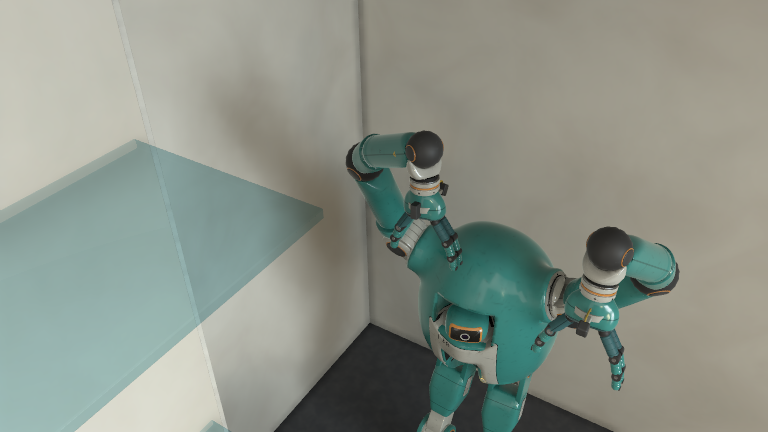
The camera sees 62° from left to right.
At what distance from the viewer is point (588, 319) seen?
3.501 ft

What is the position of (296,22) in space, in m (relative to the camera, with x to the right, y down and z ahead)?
(-0.268, -0.594, 1.980)

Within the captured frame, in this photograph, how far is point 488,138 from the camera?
7.306ft

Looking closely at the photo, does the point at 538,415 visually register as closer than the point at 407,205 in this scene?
No

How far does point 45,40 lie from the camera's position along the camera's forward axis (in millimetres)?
699

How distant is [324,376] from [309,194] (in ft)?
3.16

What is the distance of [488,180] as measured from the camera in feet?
7.61

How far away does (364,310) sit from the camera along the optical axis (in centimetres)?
305.1

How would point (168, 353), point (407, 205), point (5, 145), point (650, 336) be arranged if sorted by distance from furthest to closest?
point (650, 336)
point (407, 205)
point (168, 353)
point (5, 145)

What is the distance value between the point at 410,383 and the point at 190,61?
1.75 metres

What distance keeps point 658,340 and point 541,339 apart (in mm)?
1322

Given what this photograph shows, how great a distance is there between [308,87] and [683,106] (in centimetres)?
114.4

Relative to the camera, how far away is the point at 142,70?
1.54 m

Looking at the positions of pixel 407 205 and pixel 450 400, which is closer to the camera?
pixel 407 205

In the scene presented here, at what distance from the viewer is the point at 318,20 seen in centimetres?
207.0

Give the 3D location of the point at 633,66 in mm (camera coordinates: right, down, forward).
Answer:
(710, -426, 1837)

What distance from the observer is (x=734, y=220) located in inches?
75.18

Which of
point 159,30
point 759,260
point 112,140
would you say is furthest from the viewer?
point 759,260

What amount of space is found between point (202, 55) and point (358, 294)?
151.5 centimetres

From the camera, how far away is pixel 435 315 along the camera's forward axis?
5.652ft

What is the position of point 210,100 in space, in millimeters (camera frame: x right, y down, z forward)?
(-475, -317, 1769)

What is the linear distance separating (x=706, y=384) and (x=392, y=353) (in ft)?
4.29

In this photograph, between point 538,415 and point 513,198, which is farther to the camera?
point 538,415
